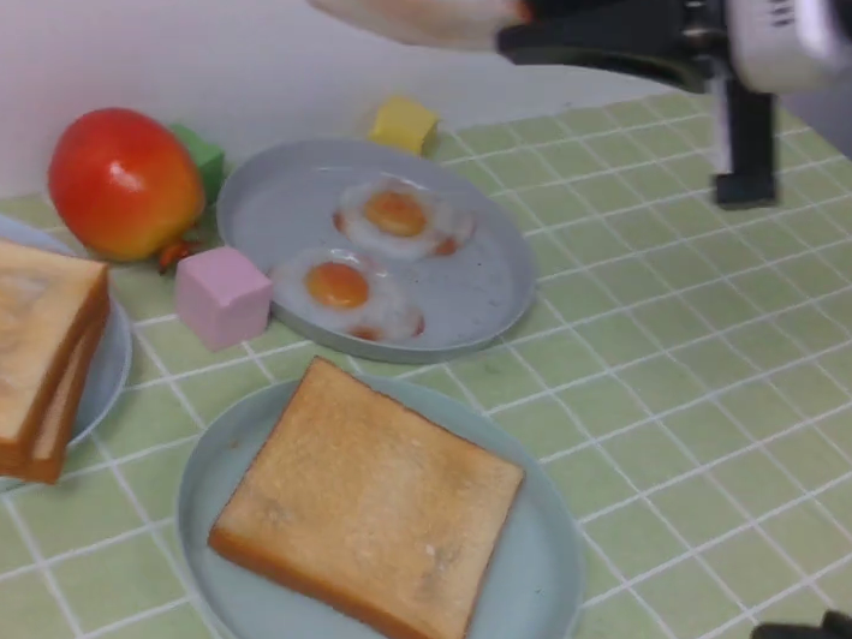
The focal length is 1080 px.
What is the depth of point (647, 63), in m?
0.37
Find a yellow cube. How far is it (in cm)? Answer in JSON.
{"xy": [404, 126], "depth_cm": 73.3}
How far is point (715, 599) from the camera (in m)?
0.56
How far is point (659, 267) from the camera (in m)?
0.77
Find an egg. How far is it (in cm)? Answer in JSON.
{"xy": [334, 285], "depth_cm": 63.0}
